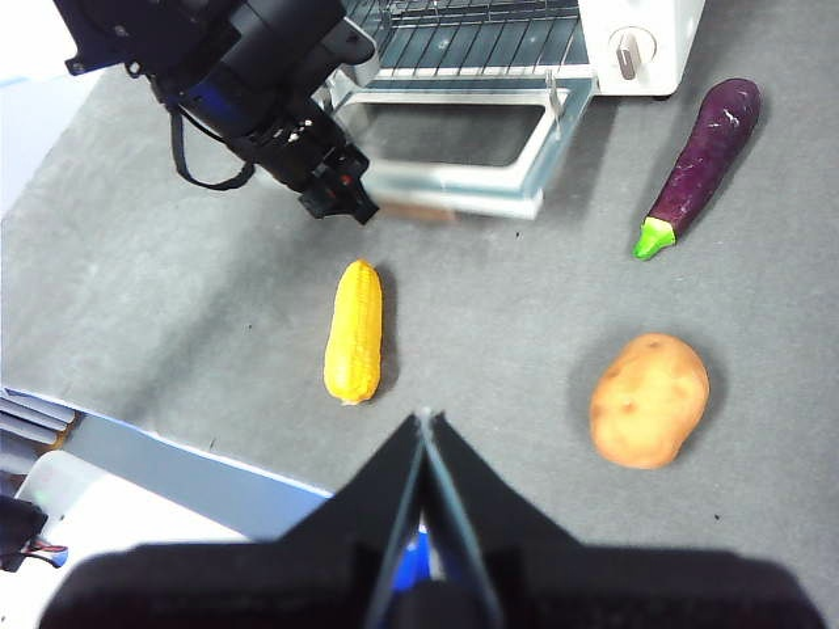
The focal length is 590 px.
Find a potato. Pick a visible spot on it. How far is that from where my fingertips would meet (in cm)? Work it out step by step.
Where the fingertips would meet: at (429, 426), depth ≈ 13.4 cm
Potato: at (649, 399), depth ≈ 36.4 cm
Ahead = object depth − fingertip depth = 36.4 − 13.4 = 23.0 cm
Right of the fingertips ≈ 13.5 cm
Down from the fingertips ≈ 2.7 cm
Total distance = √(ahead² + right² + down²) = √(23.0² + 13.5² + 2.7²) = 26.8 cm
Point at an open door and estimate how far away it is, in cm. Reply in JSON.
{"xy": [447, 138], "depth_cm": 60.8}
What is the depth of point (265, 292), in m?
0.601
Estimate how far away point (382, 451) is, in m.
0.108
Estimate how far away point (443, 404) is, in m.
0.475
